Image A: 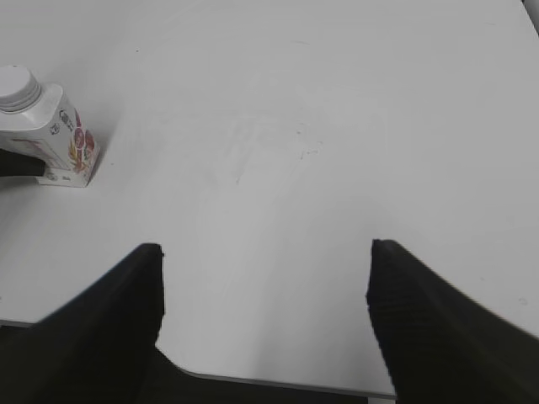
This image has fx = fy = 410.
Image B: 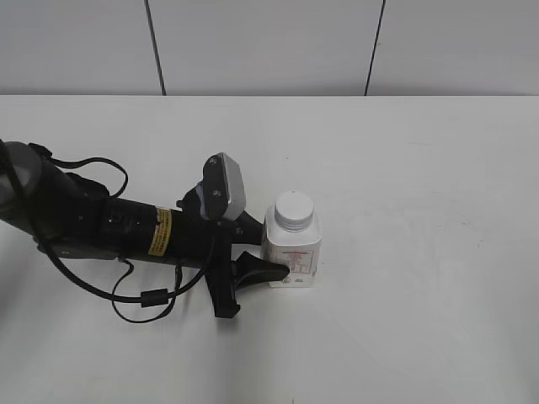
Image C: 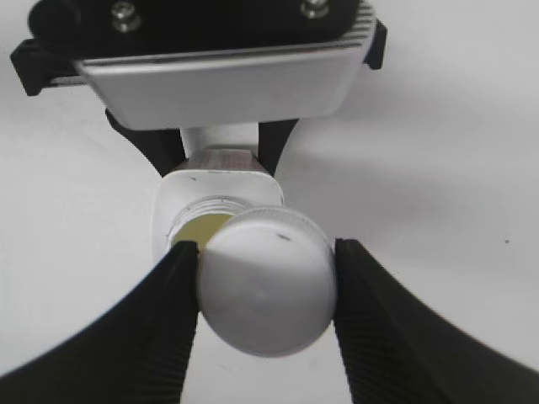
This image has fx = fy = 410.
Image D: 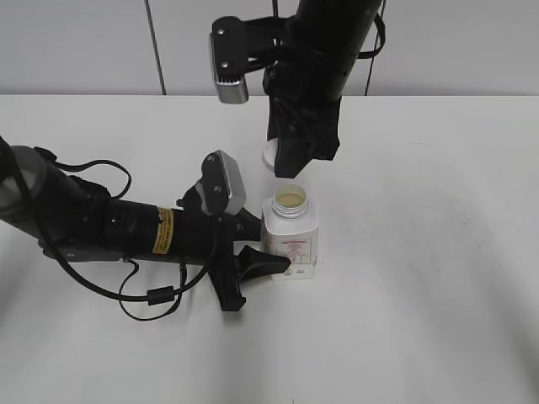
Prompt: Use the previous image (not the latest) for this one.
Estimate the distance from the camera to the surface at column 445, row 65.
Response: 10.5 inches.

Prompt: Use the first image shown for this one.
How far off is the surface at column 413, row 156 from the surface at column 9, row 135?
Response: 15.1 inches.

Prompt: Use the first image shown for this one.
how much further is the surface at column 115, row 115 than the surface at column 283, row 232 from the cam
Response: 4.0 inches.

